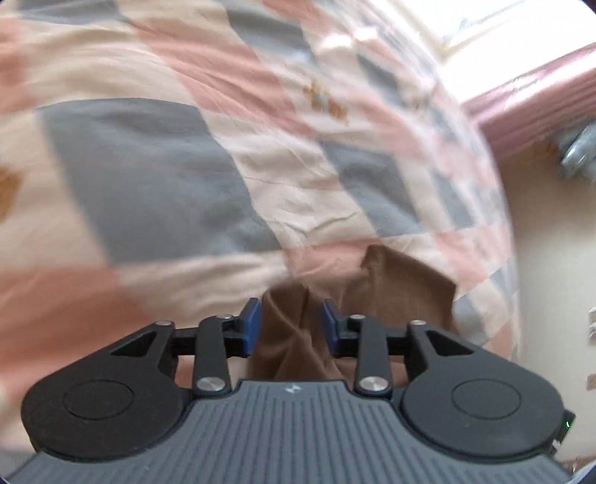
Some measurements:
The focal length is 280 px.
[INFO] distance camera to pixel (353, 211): 0.313 meters
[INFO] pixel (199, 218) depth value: 0.186 meters
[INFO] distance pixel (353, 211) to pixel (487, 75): 1.984 meters
